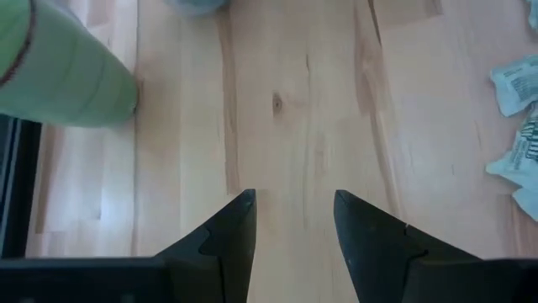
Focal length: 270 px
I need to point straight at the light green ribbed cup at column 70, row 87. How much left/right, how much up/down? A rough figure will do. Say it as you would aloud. sixteen centimetres to the left / three centimetres up
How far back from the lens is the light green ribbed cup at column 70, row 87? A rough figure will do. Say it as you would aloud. nineteen centimetres
